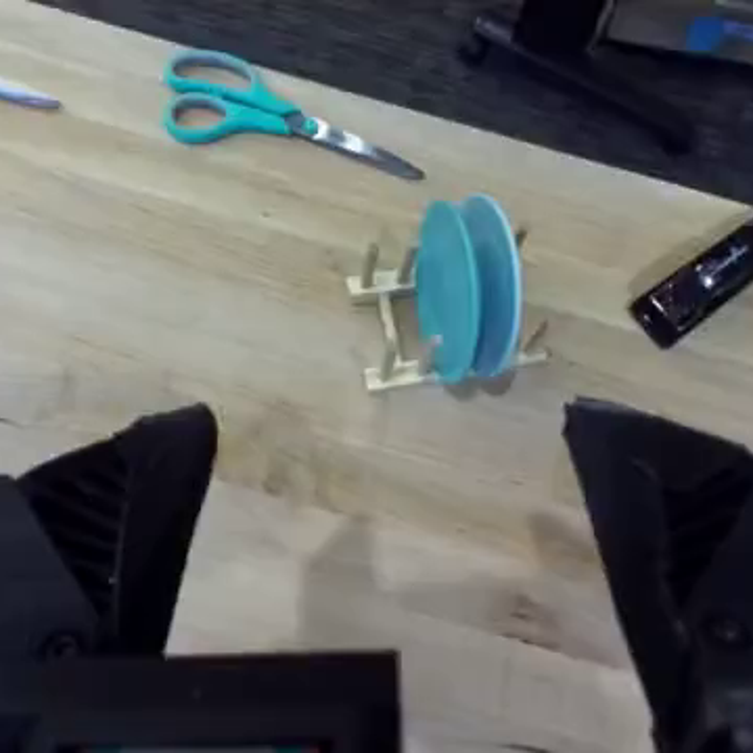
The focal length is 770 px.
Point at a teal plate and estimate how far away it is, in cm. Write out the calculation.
Position in the image: (444, 264)
Endpoints: (443, 201), (453, 383)
Apparent span = sqrt((453 - 443)^2 + (383 - 201)^2) = 182 px
Actual span: about 11.0 cm
Distance from the camera = focal length * actual span / apparent span = 770 * 11.0 / 182 = 46.5 cm
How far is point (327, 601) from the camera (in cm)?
47.5
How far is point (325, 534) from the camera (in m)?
0.488
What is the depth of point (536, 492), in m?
0.510
